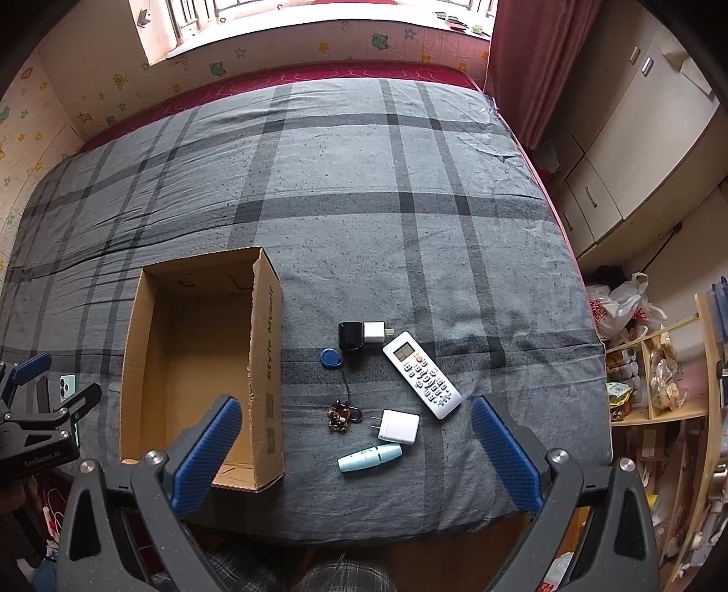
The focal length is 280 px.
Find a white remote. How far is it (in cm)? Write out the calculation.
Position in the image: (428, 381)
Edges: (410, 385), (435, 364)
Apparent size = √((435 - 410)² + (385 - 364)²) = 33 px
True size ≈ 4.7 cm
Distance = focal length × true size / apparent size = 280 × 4.7 / 33 = 39.9 cm
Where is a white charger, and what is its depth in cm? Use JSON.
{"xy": [398, 426], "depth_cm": 36.0}
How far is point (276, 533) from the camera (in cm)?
31.4
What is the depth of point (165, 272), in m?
0.36
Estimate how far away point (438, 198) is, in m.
0.51
